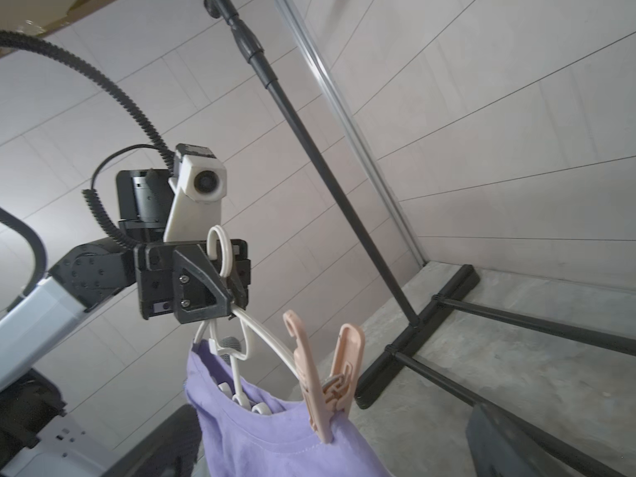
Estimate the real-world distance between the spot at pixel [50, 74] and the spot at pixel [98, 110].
My estimate is 103 mm.
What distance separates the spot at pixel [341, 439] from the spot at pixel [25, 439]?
488 mm
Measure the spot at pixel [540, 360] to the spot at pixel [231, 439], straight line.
About 441 mm, straight-line.
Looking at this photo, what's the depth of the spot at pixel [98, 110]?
I'd say 692 mm.
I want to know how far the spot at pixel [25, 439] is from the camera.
That's 373 mm.
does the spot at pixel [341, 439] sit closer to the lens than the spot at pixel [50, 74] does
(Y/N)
Y
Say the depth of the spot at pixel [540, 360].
Depth: 393 mm.
